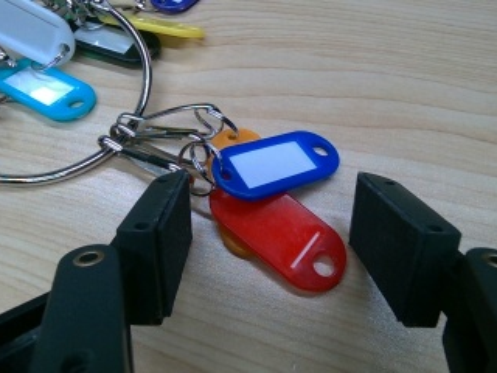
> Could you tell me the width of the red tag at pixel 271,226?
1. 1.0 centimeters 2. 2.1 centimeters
2
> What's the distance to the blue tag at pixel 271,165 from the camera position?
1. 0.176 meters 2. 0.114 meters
2
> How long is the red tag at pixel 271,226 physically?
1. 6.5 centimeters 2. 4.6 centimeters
2
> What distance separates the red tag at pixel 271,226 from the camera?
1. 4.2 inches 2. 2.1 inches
1
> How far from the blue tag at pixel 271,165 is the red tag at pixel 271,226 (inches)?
0.8 inches
